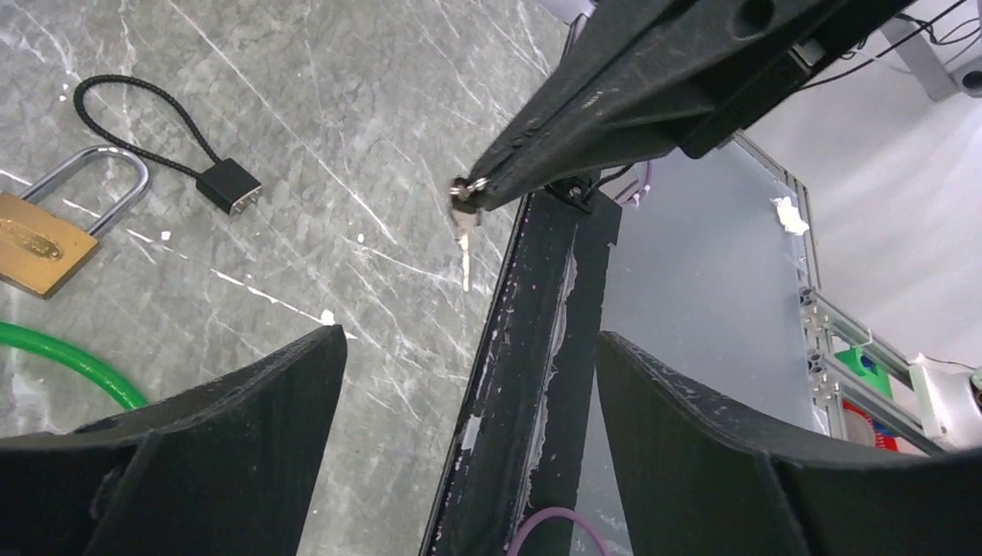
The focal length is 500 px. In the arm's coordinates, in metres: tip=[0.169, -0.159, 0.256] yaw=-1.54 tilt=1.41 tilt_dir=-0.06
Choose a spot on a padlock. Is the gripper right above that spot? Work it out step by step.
Padlock: at (45, 248)
Spot straight below the gripper: (305, 457)
Error right in the image ≈ -0.177 m
Error up in the image ≈ 0.101 m
Image right, in the arm's axes = (cos(yaw), sin(yaw)) = (cos(-1.54), sin(-1.54)) = (0.031, -1.000)
Image up, in the arm's axes = (-sin(yaw), cos(yaw)) = (1.000, 0.031)
Move = error right × image right + error up × image up = -0.177 × (0.031, -1.000) + 0.101 × (1.000, 0.031) = (0.096, 0.180) m
Goal = tip + move = (0.169, -0.159) + (0.096, 0.180) = (0.265, 0.021) m
Distance to move = √(0.096² + 0.180²) = 0.204 m
Lined up (within 0.02 m)? 0.204 ≥ 0.02, so no
